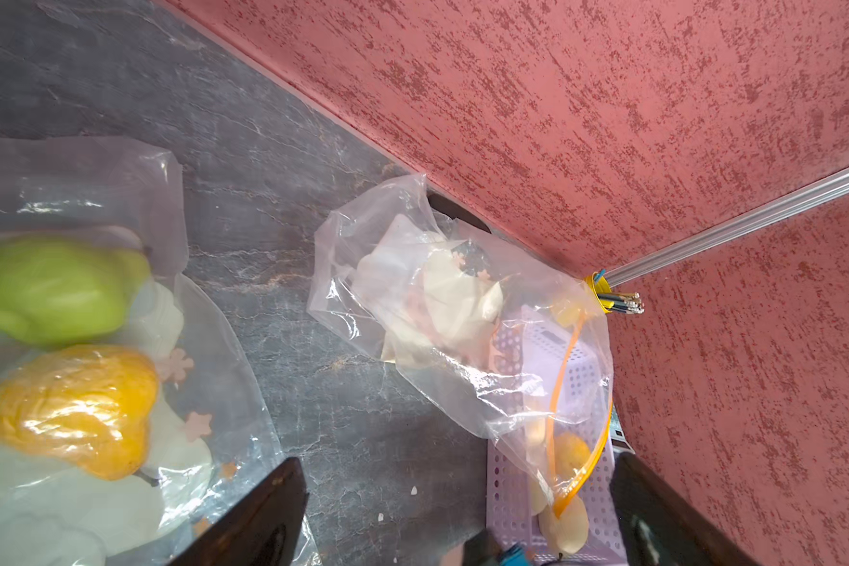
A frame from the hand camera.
The distance separating the green fruit from the fingertips is 30.3 centimetres.
